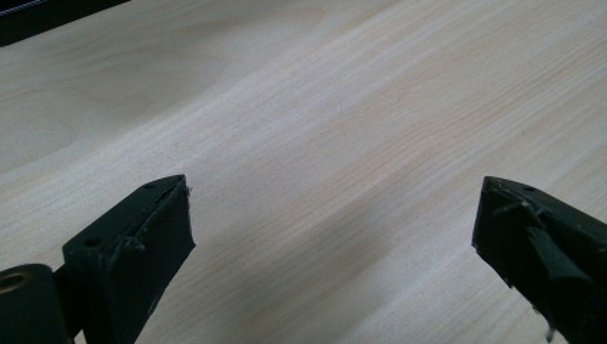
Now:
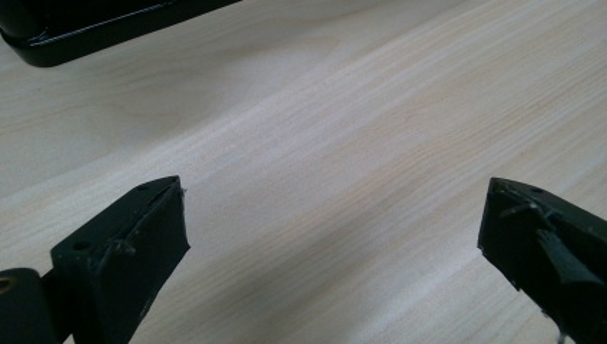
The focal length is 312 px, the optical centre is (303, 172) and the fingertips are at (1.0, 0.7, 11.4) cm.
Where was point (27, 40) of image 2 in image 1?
out of view
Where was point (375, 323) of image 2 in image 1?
[366, 317]
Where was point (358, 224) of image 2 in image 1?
[347, 213]
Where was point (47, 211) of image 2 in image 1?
[5, 207]
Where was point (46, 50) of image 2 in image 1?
out of view
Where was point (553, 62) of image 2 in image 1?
[559, 31]
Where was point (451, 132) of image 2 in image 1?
[447, 111]
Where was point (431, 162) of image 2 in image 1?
[426, 144]
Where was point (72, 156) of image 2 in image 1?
[29, 147]
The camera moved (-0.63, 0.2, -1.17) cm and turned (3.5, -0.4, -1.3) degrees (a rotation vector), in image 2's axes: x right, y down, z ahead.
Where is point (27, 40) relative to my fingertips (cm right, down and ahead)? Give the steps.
Match in image 1: out of view, so can't triangulate
Depth: about 13.9 cm
Right of the camera = (x - centre x) * depth / focal length = (27 - 303) * 13.9 / 312 = -12.3 cm
Down from the camera = (y - centre y) * depth / focal length = (40 - 172) * 13.9 / 312 = -5.9 cm
Offset = (right, down, depth) - fingertips = (-12.3, -5.9, 13.9) - (1.0, 0.7, 11.4) = (-13.3, -6.6, 2.5) cm
Between the fingers? no
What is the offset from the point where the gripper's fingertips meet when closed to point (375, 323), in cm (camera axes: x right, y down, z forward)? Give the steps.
Match in image 1: (366, 317)
Lens distortion: small
Corrected for the turn = (366, 317) rotated by (-3.5, 0.4, 1.3) degrees = (367, 343)
Disparity in y = 343 - 323 = 20 px
Pixels from centre = 343 - 172 = 171 px
Depth = (focal length * move down - pixels from centre * move ahead) / disparity = (312 * 0.2 - 171 * (-1.17)) / 20 = (62.4 - (-200.07)) / 20 = 262.47 / 20 = 13.1 cm
Right of the camera = (x - centre x) * depth / focal length = (375 - 303) * 13.1 / 312 = 3.0 cm
Down from the camera = (y - centre y) * depth / focal length = (323 - 172) * 13.1 / 312 = 6.3 cm
Offset = (right, down, depth) - fingertips = (3.0, 6.3, 13.1) - (1.0, 0.7, 11.4) = (2.0, 5.6, 1.7) cm
Between the fingers? no
